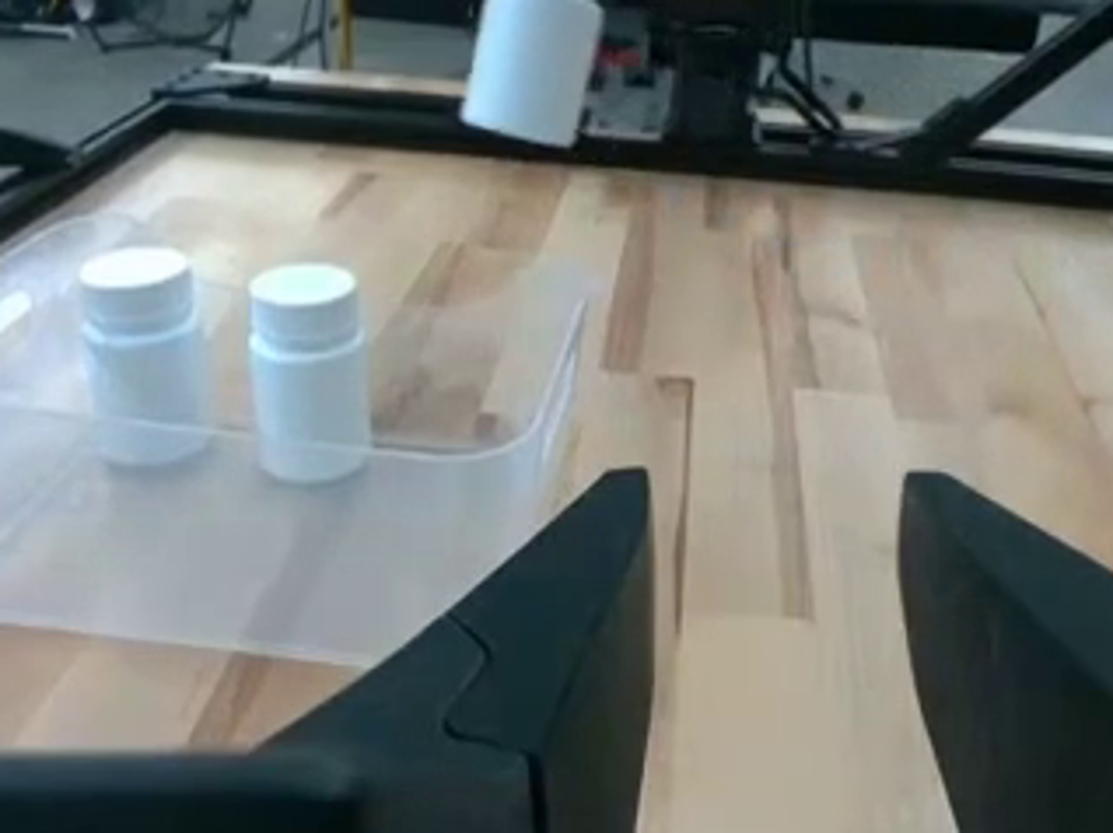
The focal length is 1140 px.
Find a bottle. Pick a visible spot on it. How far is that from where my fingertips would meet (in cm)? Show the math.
Where the fingertips would meet: pixel (783, 519), depth ≈ 11.0 cm
Bottle: pixel (306, 379), depth ≈ 33.9 cm
Ahead = object depth − fingertip depth = 33.9 − 11.0 = 22.9 cm
Right of the fingertips ≈ -12.1 cm
Down from the fingertips ≈ -0.2 cm
Straight-line distance = √(ahead² + right² + down²) = √(22.9² + (-12.1)² + (-0.2)²) = 25.9 cm
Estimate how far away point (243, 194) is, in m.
0.636
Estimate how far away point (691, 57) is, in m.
0.705
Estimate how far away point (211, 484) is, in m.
0.307
